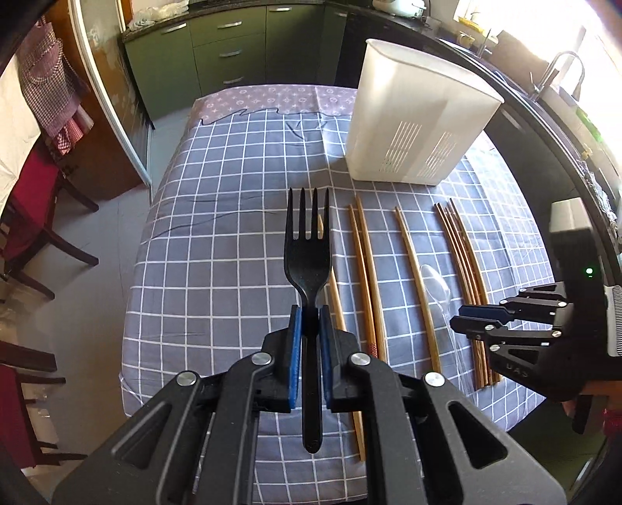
<question>How far would I have to move to get from the tall white slotted utensil holder at 416,128 to the black plastic fork at 307,253 in a straight line, in meters? Reply in plain English.</question>
<answer>The distance is about 0.169 m.</answer>
<question>Compare the depth of the tall white slotted utensil holder at 416,128 and the spoon at 435,288. Which is farther? Reply in plain English.</question>
<answer>I think the spoon.</answer>
<question>What's the depth to the black plastic fork at 307,253, in meters? Reply in plain English.</question>
<answer>About 0.134 m from the camera.</answer>
<question>which one is more distant the point at 249,145 or the point at 315,340
Reply in plain English.</question>
<answer>Looks like the point at 249,145.</answer>
<question>Say the depth of the point at 155,117. I need it in meters. Reply in plain English.</question>
<answer>Its depth is about 1.208 m.</answer>
<question>What's the z-distance of the point at 444,261 from the camera, in meters? Reply in plain English.</question>
<answer>About 0.238 m.</answer>
<question>In this picture, how far from the camera is the point at 254,119, in meters? Reply in plain English.</question>
<answer>It's about 0.308 m away.</answer>
